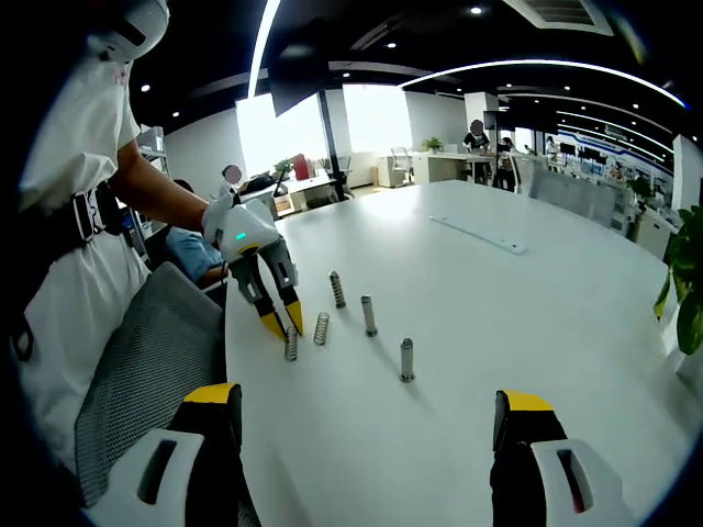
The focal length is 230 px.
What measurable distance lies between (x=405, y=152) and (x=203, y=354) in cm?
466.7

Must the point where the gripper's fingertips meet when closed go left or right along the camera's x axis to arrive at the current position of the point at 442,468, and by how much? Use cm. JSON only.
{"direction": "right", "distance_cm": 6.6}

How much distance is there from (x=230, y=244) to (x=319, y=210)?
70.4cm

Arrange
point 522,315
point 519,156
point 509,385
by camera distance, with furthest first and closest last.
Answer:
point 519,156 > point 522,315 > point 509,385

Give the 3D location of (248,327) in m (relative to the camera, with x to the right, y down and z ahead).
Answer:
(-0.184, 0.075, 0.341)

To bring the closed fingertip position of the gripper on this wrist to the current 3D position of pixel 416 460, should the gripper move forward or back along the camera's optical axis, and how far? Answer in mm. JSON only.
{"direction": "forward", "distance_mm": 32}

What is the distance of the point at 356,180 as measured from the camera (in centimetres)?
471.9

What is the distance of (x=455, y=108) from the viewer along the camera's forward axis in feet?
14.574

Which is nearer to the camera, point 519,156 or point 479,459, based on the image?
point 479,459

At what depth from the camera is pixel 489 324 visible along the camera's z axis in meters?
0.281

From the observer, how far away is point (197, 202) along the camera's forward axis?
29.8cm

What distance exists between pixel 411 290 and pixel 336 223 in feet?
1.376

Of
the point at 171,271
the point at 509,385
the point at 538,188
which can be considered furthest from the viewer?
the point at 538,188

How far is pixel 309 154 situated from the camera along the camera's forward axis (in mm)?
3866

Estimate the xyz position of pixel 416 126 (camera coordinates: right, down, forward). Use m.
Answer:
(1.265, -3.600, 4.435)

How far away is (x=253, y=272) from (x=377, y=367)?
19.9cm

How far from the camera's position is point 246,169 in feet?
11.580

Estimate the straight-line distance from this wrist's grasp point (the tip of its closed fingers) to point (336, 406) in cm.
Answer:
12.0

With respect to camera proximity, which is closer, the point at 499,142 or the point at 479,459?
the point at 479,459

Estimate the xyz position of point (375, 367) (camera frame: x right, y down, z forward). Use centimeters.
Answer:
(1.5, 9.9, 25.6)

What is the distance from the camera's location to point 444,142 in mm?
4775

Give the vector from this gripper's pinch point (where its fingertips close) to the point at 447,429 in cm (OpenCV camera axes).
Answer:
(7.7, 7.8, 5.2)

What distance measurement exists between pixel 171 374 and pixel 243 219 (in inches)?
8.38

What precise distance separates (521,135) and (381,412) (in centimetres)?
582.5

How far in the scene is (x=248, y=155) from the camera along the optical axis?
11.198 ft

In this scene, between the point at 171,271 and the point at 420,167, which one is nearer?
the point at 171,271

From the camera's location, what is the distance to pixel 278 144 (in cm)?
354.0
